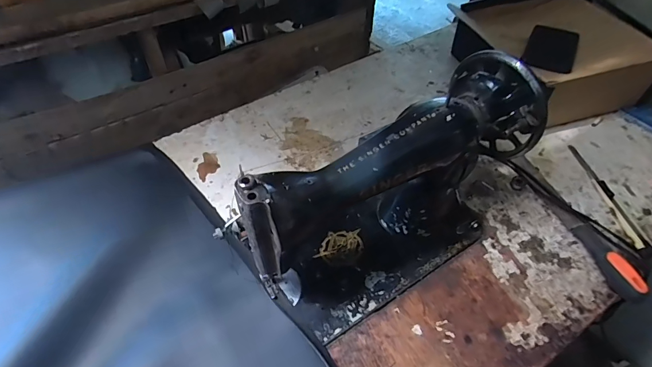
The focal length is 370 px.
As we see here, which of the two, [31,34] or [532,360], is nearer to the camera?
[532,360]

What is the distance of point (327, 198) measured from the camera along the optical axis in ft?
1.142

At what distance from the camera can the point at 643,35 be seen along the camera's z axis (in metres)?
0.619

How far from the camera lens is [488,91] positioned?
16.18 inches

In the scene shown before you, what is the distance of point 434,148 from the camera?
38.7cm

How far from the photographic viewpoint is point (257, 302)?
17.18 inches

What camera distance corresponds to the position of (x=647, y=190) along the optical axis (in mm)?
553

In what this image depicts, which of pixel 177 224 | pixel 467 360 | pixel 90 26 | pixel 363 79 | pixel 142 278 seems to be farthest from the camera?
pixel 363 79

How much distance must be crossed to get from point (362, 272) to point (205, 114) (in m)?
0.526

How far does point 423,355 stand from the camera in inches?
16.24

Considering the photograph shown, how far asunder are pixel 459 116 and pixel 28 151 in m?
0.700

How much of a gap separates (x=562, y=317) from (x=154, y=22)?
0.734 m

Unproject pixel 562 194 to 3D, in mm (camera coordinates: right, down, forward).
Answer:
(353, 17, 553)

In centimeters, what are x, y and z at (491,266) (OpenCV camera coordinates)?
(21.5, 10.7, 48.2)

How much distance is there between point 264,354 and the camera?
40.2cm

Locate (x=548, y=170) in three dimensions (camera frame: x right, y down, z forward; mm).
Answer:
(349, -21, 581)

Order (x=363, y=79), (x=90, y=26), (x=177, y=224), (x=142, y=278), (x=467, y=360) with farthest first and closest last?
1. (x=363, y=79)
2. (x=90, y=26)
3. (x=177, y=224)
4. (x=142, y=278)
5. (x=467, y=360)

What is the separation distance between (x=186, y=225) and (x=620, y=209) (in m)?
0.609

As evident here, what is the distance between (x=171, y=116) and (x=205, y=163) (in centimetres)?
24.1

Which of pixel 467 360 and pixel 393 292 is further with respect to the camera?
pixel 393 292

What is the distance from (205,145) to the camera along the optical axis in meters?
0.607

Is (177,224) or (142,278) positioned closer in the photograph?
(142,278)

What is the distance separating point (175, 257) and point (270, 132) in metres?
0.259
